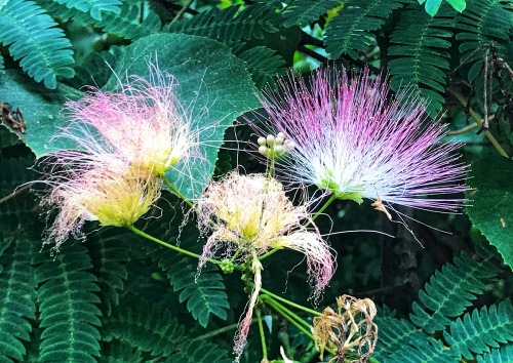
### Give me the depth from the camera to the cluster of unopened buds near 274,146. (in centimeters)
23.1 cm

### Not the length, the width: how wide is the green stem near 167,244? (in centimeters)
0.1 cm

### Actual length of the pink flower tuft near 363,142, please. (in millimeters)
57 mm

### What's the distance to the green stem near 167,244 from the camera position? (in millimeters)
229 mm

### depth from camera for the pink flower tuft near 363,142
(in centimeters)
23.7 cm

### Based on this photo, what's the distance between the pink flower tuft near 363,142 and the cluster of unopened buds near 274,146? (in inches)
0.9 in

